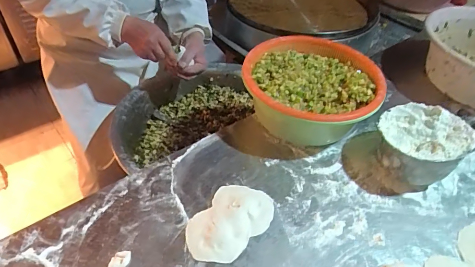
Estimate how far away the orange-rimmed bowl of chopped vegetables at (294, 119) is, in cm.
70.3
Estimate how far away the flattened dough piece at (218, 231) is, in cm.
52.5
